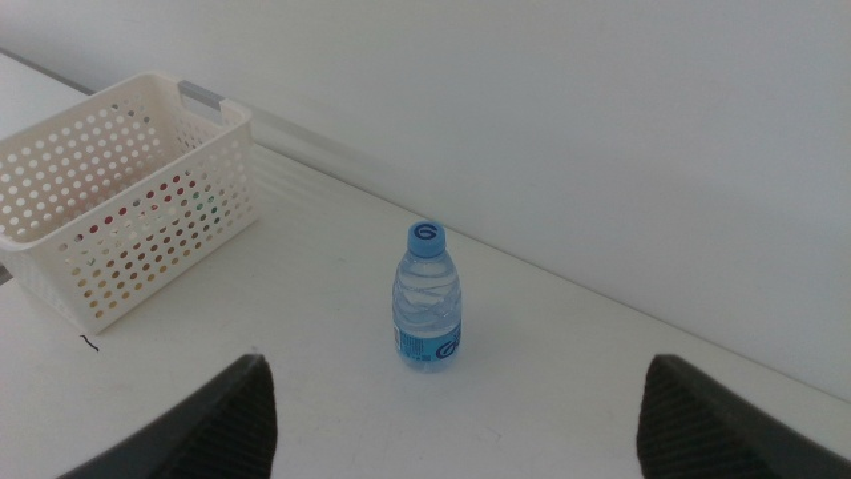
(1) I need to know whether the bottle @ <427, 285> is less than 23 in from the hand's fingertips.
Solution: yes
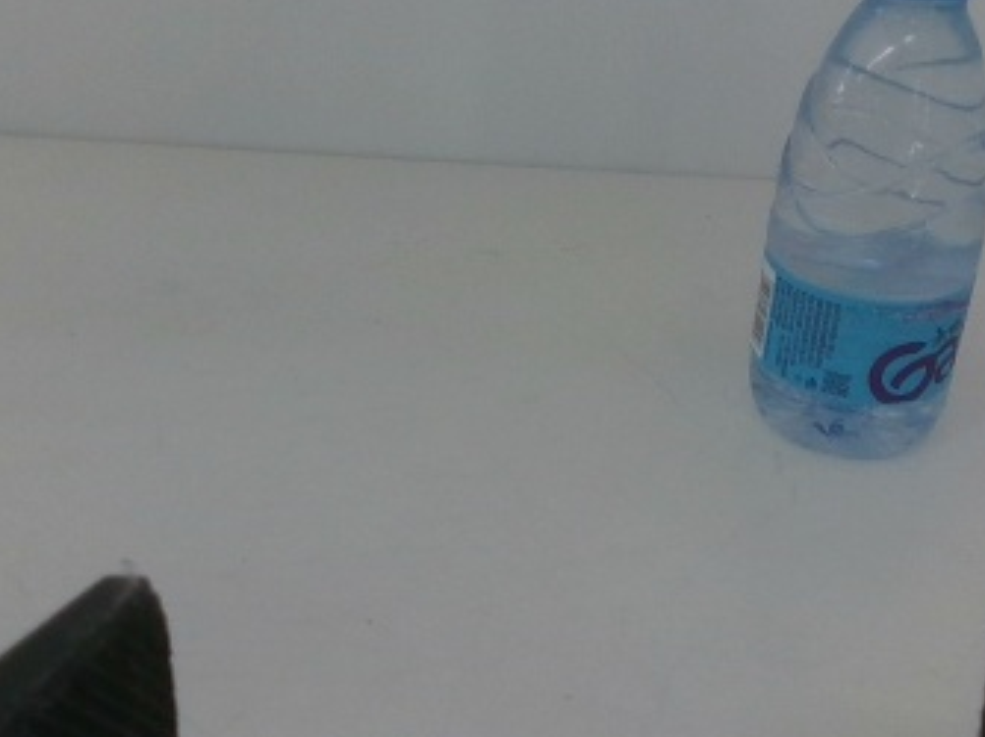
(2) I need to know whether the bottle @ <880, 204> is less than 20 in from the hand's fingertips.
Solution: yes
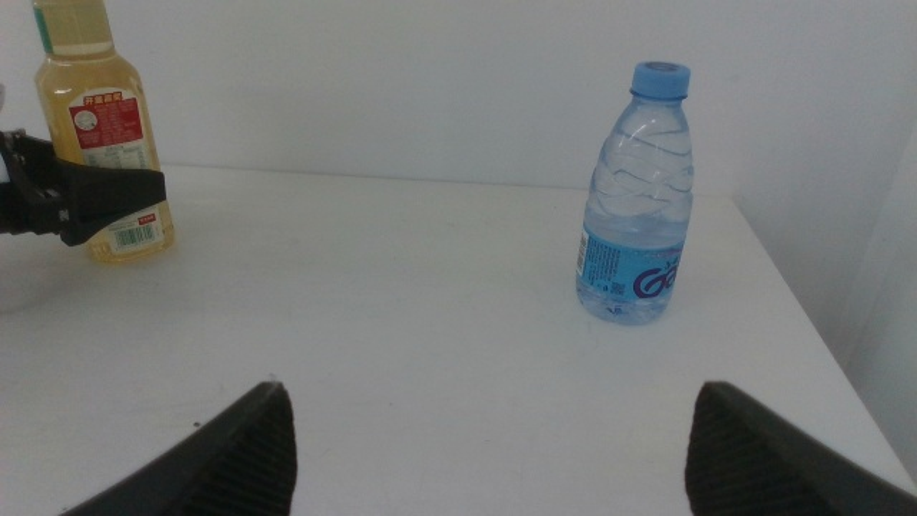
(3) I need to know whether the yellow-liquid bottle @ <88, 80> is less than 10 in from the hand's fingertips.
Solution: no
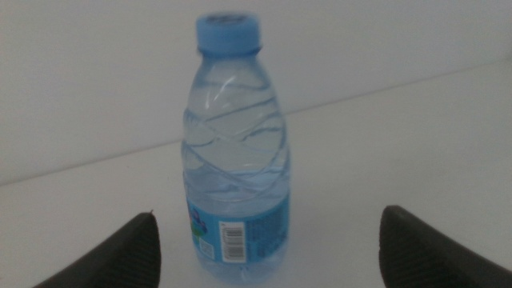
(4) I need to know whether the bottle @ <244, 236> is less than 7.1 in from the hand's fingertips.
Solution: yes
